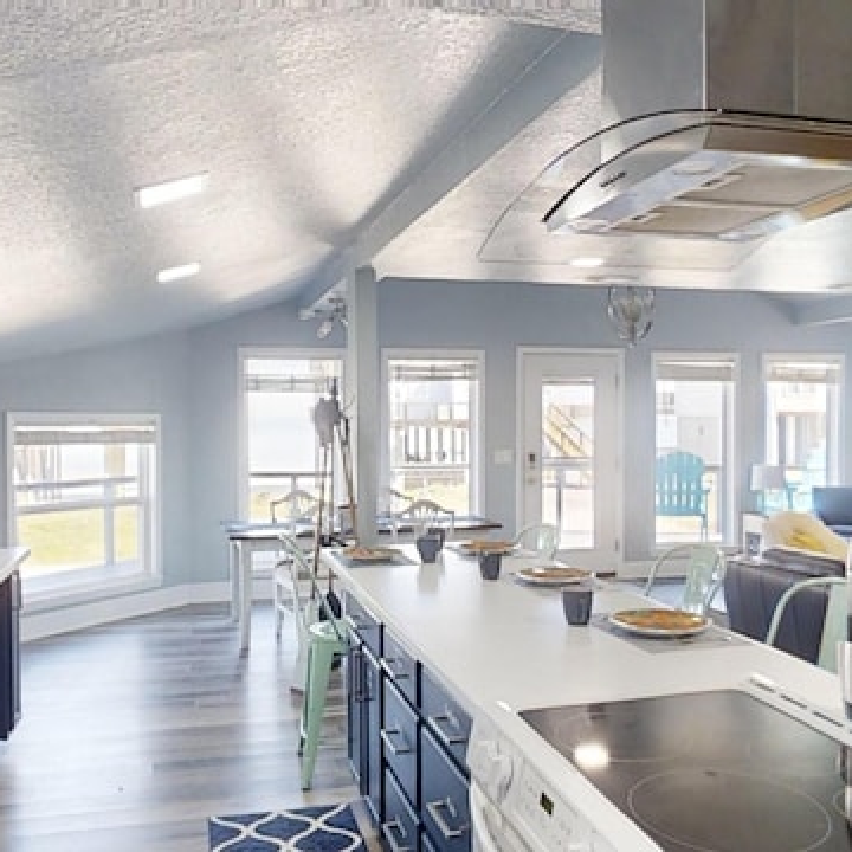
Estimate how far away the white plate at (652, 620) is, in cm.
239.1
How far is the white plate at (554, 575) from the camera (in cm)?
313.5
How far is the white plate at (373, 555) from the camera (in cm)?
379.0
